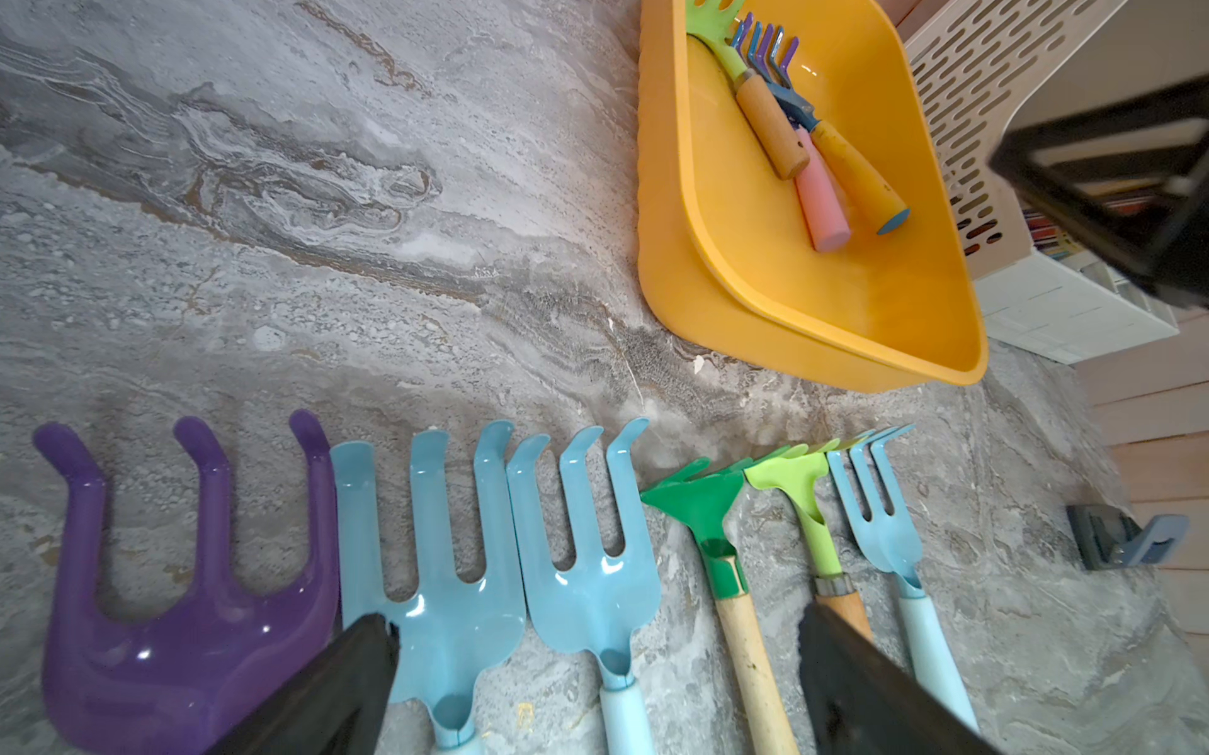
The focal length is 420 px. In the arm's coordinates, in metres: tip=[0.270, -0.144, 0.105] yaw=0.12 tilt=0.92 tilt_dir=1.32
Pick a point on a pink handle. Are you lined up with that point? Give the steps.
Pink handle: at (816, 192)
Where the gripper would land, going straight down: (502, 597)
Offset right in the image ≈ 0.223 m
Offset up in the image ≈ 0.264 m
Image right, in the arm's axes = (cos(yaw), sin(yaw)) = (cos(0.12), sin(0.12)) = (0.993, 0.120)
Image up, in the arm's axes = (-sin(yaw), cos(yaw)) = (-0.120, 0.993)
Move = offset right × image right + offset up × image up = 0.223 × (0.993, 0.120) + 0.264 × (-0.120, 0.993) = (0.190, 0.289) m
New position = tip + move = (0.270, -0.144) + (0.190, 0.289) = (0.460, 0.145) m
Distance to move = √(0.190² + 0.289²) = 0.346 m
Lined up (within 0.02 m)? 0.346 ≥ 0.02, so no
